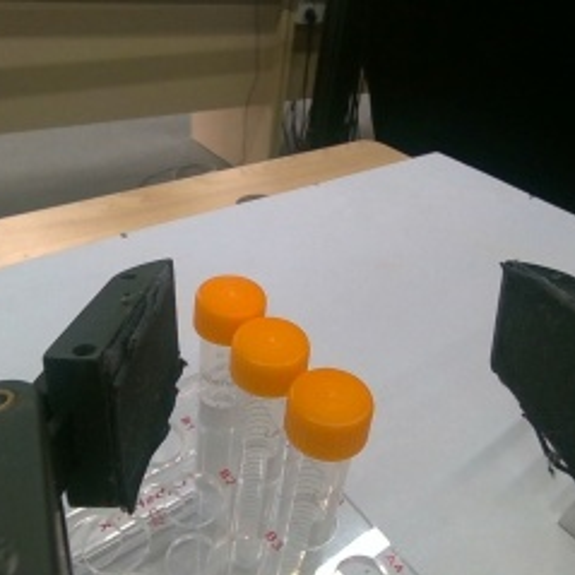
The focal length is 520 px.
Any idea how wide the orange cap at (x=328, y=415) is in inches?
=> Probably around 0.8 in.
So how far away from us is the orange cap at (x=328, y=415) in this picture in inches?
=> I'd say 4.7 in.
